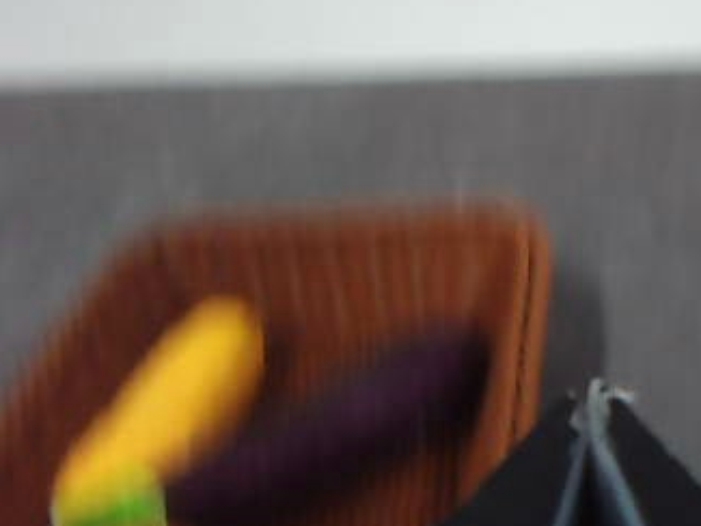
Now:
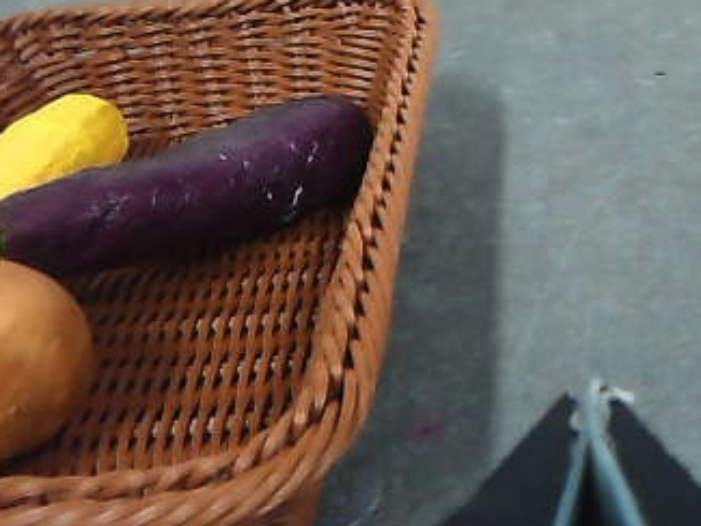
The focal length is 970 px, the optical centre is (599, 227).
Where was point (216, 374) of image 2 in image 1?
out of view
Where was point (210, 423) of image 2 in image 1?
out of view
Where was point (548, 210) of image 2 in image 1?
hidden
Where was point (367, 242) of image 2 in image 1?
out of view
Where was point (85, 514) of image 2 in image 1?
out of view
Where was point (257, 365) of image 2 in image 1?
out of view
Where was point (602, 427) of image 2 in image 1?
on the gripper
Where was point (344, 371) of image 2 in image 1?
out of view
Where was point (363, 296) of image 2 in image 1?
out of view
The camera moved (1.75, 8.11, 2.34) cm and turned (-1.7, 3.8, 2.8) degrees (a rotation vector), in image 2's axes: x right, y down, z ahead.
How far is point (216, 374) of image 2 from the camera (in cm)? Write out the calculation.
Match in image 1: out of view, so can't triangulate
Depth ≈ 30.3 cm
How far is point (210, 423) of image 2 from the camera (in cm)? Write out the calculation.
Match in image 1: out of view, so can't triangulate
Depth ≈ 28.6 cm
